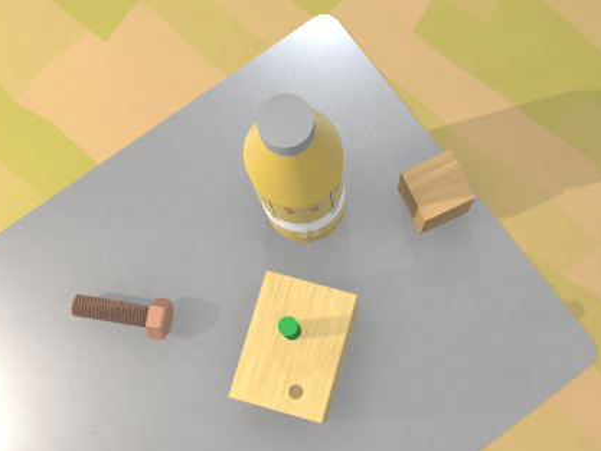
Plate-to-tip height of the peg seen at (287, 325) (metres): 0.027
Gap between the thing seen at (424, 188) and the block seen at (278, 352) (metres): 0.072
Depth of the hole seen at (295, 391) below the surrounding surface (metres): 0.005
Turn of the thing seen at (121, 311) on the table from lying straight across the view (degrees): 10
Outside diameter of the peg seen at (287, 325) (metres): 0.011
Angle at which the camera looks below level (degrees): 75
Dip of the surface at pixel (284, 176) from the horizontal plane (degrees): 63
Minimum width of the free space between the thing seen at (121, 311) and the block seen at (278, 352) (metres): 0.065
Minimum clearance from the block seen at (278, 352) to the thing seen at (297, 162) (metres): 0.037
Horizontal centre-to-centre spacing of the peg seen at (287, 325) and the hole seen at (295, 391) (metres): 0.037
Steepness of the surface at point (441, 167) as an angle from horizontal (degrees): 0
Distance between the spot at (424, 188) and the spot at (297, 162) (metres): 0.125
